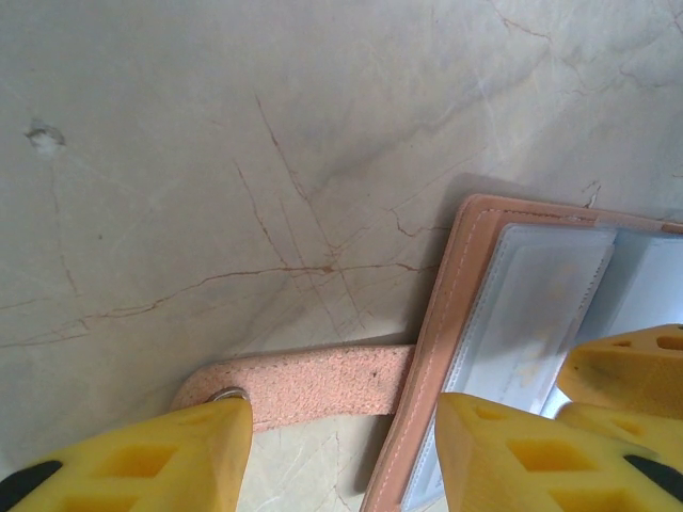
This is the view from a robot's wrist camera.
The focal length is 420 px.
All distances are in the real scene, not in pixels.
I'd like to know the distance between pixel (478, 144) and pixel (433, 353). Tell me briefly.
0.052 m

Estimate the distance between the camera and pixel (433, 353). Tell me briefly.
It's about 0.106 m away.

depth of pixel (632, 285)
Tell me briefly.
I'd estimate 0.138 m.

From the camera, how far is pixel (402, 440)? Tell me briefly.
That's 0.115 m.

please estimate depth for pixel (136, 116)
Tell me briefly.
Approximately 0.062 m.

